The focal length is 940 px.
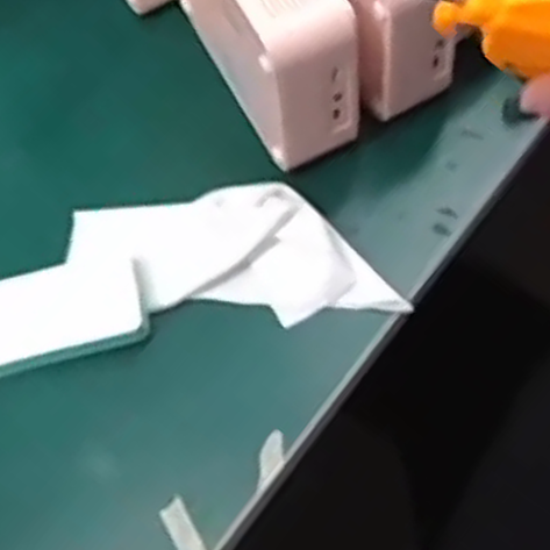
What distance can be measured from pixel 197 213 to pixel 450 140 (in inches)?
5.39

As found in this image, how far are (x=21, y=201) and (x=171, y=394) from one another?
0.166 metres

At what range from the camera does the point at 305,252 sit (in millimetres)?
441

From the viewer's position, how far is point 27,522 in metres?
0.413

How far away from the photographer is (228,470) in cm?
42.3

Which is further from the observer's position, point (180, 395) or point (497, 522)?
point (497, 522)

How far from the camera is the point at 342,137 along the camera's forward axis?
460 mm

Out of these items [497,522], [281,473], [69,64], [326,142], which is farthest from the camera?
[497,522]

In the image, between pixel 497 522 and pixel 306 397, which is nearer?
pixel 306 397

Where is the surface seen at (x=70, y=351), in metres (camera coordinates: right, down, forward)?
(-0.091, 0.034, 0.435)

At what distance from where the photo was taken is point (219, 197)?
0.445m

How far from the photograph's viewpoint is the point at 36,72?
534 mm

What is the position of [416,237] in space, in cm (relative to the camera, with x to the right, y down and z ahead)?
(7.0, -1.8, 45.3)

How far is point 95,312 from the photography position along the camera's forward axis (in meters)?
0.440

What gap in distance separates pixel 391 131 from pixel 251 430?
0.557 ft

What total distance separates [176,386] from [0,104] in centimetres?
20.4

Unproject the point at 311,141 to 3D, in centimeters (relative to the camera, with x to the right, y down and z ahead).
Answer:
(1.8, -6.5, 45.1)

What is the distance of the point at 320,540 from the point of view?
2.384ft

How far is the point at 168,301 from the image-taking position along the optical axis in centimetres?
44.4

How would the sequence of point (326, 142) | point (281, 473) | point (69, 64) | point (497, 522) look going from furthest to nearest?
1. point (497, 522)
2. point (69, 64)
3. point (326, 142)
4. point (281, 473)

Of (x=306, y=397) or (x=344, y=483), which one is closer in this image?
(x=306, y=397)

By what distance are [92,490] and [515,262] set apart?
402mm

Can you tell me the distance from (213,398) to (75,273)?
8.8 cm
